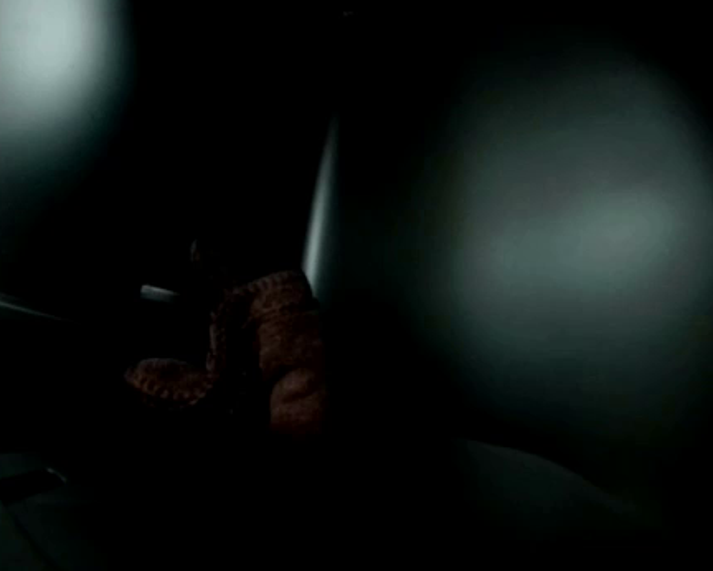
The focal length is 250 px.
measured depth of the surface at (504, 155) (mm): 85
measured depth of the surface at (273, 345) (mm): 96
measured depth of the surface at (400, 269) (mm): 109
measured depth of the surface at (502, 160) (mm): 85
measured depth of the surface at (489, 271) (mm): 86
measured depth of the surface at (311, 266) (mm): 137
